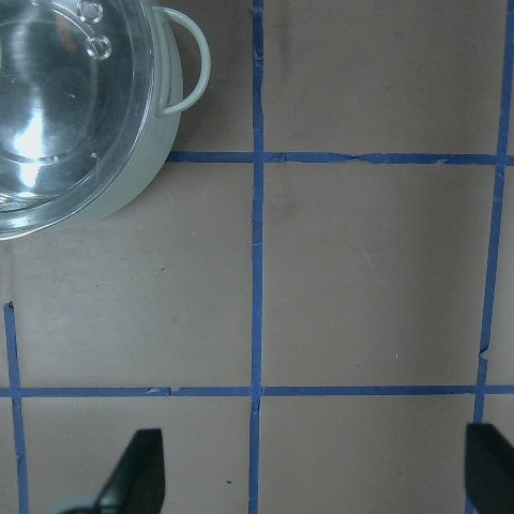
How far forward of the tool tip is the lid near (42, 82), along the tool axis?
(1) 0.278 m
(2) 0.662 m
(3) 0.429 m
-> 1
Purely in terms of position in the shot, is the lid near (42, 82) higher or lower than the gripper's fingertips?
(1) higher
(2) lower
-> 1
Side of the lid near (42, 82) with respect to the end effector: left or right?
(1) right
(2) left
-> 2
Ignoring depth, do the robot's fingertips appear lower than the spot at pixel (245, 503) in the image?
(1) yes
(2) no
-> 2
